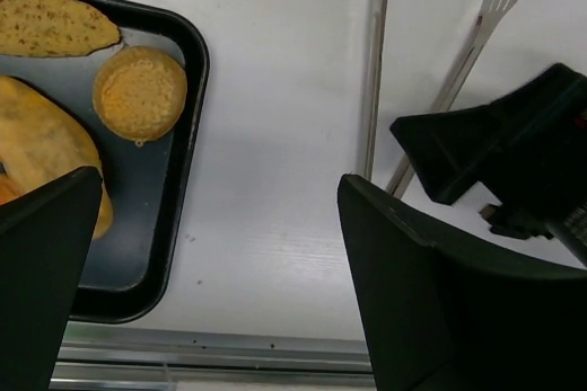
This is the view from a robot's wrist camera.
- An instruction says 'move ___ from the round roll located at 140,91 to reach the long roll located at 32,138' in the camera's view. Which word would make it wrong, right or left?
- Right.
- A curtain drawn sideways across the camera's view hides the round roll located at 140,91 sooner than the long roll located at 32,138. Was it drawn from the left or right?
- Right.
